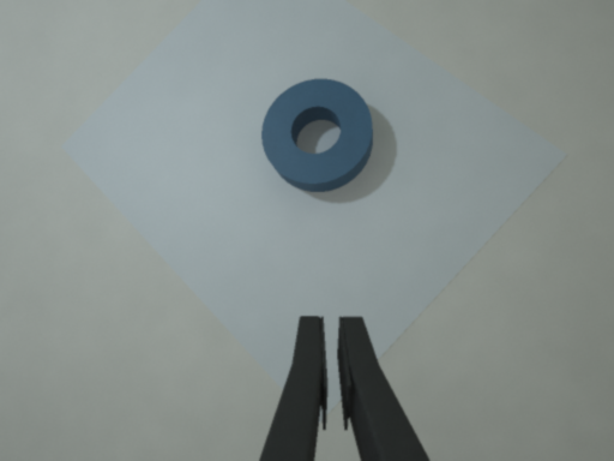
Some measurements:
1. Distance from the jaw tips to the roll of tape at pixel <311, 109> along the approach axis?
6.2 in.
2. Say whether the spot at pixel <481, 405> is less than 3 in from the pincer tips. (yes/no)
No.
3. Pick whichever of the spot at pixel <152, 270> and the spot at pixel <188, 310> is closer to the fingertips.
The spot at pixel <188, 310>.
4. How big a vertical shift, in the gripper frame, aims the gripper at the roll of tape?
Up: 2.1 in.
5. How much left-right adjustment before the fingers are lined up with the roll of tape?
Left: 0.2 in.
